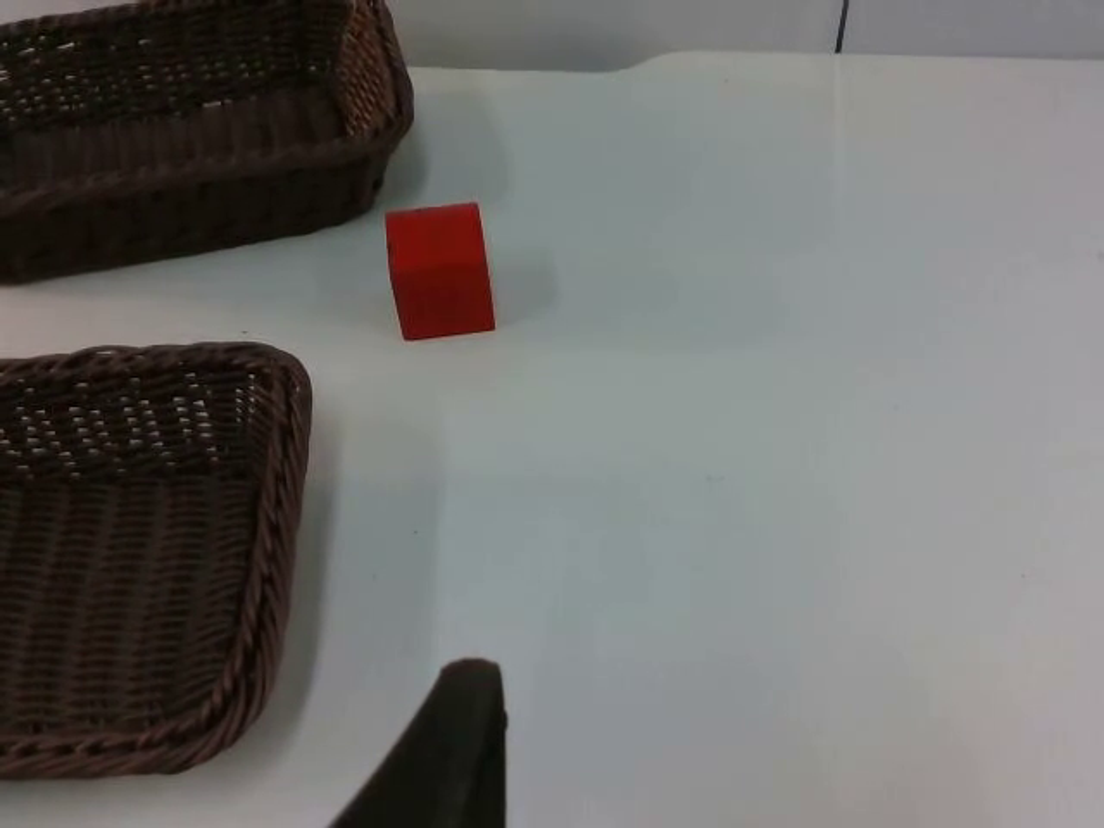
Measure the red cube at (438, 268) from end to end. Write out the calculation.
Actual size ≈ 6.7 cm
Opposite edges: (431, 207), (447, 336)
Size in pixels = √((447 − 431)² + (336 − 207)²) = 130 px
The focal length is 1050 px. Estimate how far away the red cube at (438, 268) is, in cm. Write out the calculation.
Depth = focal length × actual size / size in pixels = 1050 × 6.7 / 130 = 54.1 cm
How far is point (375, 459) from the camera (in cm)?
50.6
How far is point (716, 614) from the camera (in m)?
0.442
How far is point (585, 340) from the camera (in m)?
0.551
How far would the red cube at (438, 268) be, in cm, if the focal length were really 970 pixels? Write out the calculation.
Depth = focal length × actual size / size in pixels = 970 × 6.7 / 130 = 50.0 cm
